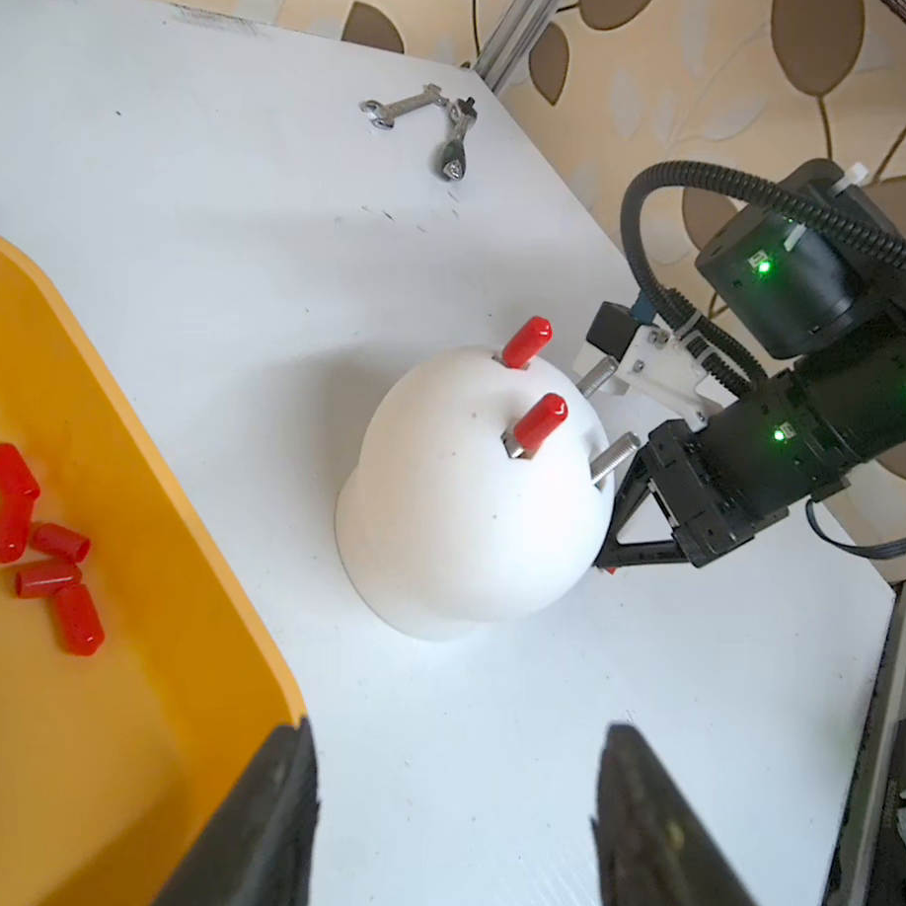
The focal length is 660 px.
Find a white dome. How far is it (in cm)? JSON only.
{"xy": [457, 512], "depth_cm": 25.2}
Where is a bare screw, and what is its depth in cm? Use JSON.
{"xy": [616, 457], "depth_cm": 26.4}
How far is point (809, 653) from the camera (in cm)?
49.0
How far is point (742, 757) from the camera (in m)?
0.390
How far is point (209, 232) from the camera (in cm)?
38.9
